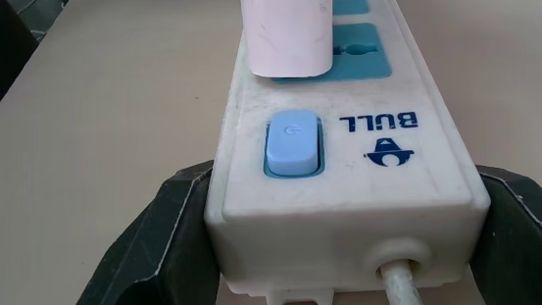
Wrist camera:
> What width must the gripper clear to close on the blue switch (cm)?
Approx. 1.0 cm.
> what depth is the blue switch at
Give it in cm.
Approx. 7.6 cm.
